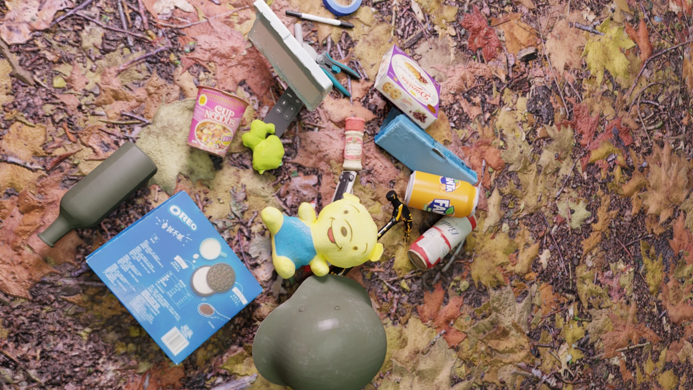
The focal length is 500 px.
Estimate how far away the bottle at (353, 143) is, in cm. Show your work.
Endpoints: (355, 116), (352, 171)
Real size ≈ 11.3 cm
Apparent size = √((355 - 352)² + (171 - 116)²) = 55 px
Distance = focal length × real size / apparent size = 500 × 11.3 / 55 = 102.7 cm
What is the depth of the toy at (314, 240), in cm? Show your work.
Endpoints: (271, 247), (377, 229)
Real size ≈ 20.6 cm
Apparent size = √((377 - 271)² + (247 - 229)²) = 108 px
Distance = focal length × real size / apparent size = 500 × 20.6 / 108 = 95.4 cm
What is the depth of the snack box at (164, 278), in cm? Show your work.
Endpoints: (132, 224), (221, 327)
Real size ≈ 24.1 cm
Apparent size = √((221 - 132)² + (327 - 224)²) = 136 px
Distance = focal length × real size / apparent size = 500 × 24.1 / 136 = 88.6 cm
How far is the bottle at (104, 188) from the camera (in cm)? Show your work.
Endpoints: (43, 242), (145, 153)
Real size ≈ 22.4 cm
Apparent size = √((145 - 43)² + (242 - 153)²) = 135 px
Distance = focal length × real size / apparent size = 500 × 22.4 / 135 = 83.0 cm
